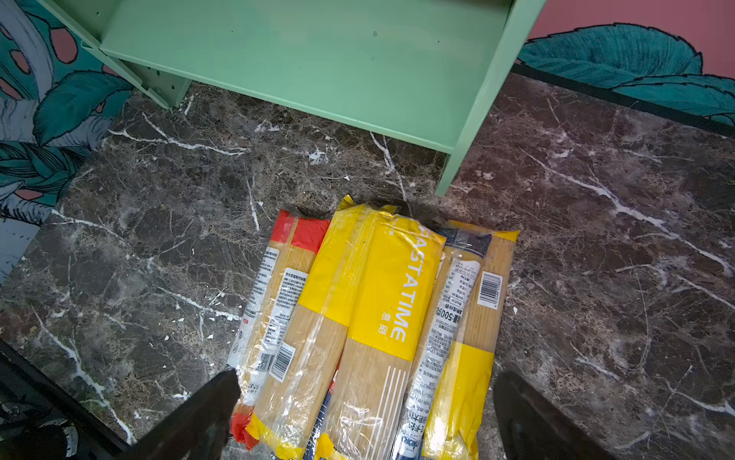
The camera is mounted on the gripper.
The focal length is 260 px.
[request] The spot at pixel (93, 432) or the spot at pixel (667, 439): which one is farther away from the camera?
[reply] the spot at pixel (93, 432)
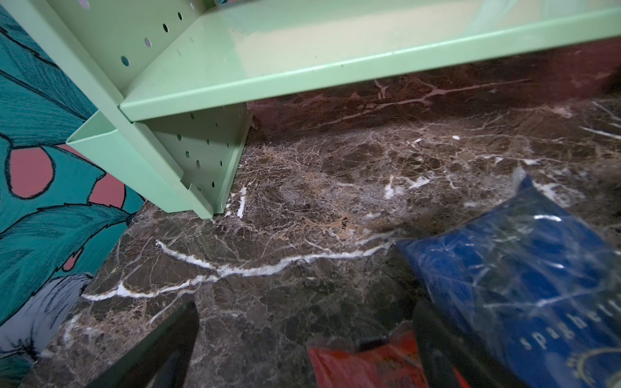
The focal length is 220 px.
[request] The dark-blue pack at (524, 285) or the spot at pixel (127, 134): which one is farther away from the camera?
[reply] the spot at pixel (127, 134)
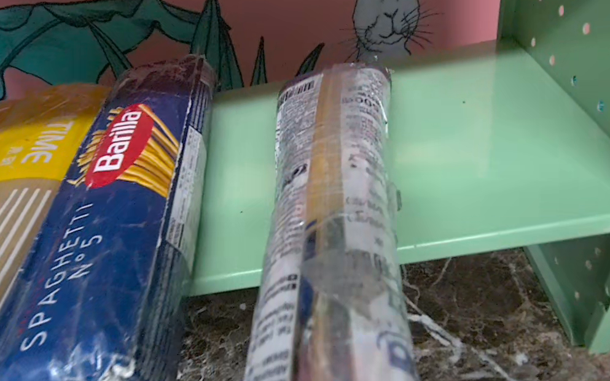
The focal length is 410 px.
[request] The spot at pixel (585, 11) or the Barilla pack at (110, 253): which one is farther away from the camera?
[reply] the spot at pixel (585, 11)
